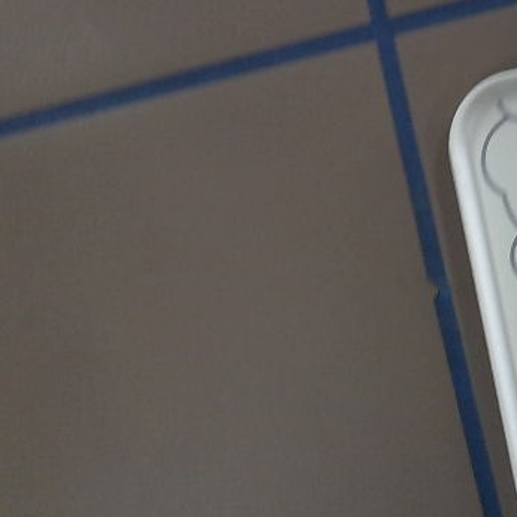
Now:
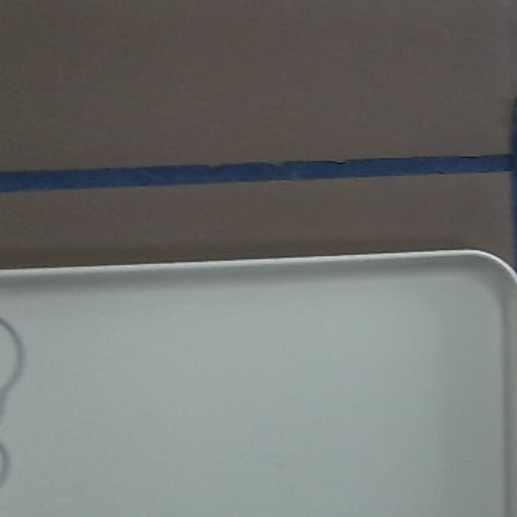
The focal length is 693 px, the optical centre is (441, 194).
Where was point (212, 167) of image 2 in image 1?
out of view
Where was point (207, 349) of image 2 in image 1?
out of view
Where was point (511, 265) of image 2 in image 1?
out of view
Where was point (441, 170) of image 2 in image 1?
out of view
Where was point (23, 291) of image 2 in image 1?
out of view
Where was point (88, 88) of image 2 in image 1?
out of view
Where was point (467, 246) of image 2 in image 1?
out of view
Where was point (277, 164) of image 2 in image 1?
out of view
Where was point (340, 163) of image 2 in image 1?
out of view
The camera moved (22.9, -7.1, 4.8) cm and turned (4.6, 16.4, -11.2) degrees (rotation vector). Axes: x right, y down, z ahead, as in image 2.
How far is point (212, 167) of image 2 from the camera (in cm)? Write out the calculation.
Same point in image 1: out of view, so can't triangulate
Estimated depth ~ 35.8 cm
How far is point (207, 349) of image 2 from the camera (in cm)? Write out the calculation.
Same point in image 1: out of view, so can't triangulate
Estimated depth ~ 35.1 cm
